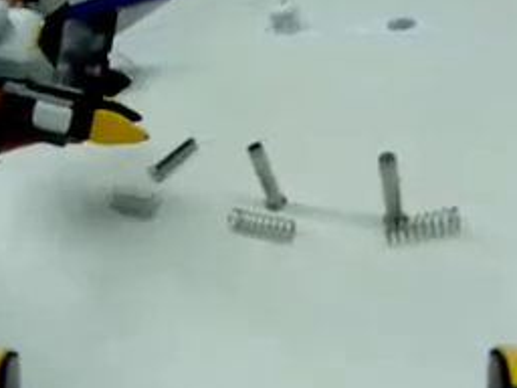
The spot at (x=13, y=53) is 0.18 meters above the tabletop.
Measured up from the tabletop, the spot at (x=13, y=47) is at 0.18 meters.
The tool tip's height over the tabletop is 0.10 meters.
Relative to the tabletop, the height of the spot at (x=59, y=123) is 0.12 meters.
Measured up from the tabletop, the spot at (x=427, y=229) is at 0.00 meters.
